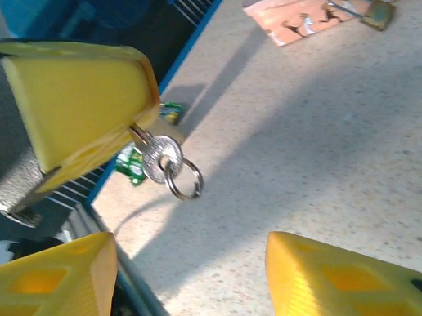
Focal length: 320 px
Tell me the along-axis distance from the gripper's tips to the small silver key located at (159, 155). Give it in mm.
17

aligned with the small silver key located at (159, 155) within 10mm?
no

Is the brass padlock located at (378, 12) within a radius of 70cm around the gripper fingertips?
yes

